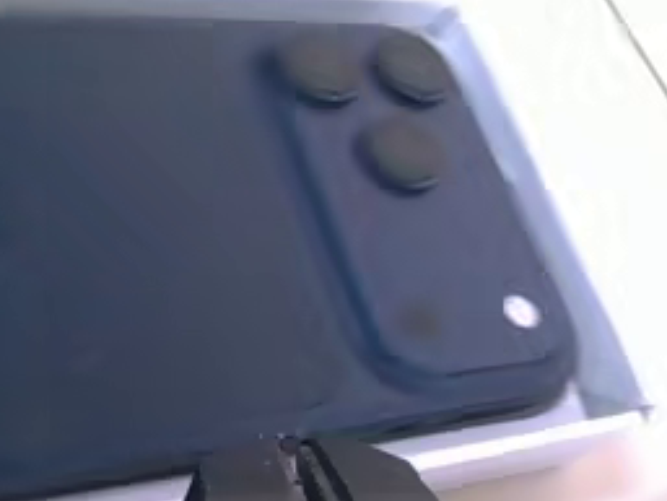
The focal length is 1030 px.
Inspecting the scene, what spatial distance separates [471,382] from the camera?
16.5 centimetres

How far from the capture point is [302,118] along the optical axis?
0.594 ft

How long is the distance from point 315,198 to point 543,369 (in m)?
0.047

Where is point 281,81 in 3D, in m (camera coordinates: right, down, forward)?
(-0.010, -0.029, 0.184)

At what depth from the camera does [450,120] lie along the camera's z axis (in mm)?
197

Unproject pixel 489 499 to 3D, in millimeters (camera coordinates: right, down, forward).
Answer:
(28, 45, 186)

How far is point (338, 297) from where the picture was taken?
0.160 metres

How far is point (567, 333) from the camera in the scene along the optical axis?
0.182 meters

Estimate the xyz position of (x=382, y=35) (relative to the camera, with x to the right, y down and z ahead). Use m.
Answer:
(0.009, -0.040, 0.203)

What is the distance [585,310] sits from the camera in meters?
0.201

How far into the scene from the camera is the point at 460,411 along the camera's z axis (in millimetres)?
163

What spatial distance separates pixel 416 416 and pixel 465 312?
0.023 metres

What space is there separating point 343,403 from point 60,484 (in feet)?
0.147

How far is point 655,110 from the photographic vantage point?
274 mm

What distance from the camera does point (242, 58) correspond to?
184mm

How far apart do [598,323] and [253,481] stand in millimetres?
140
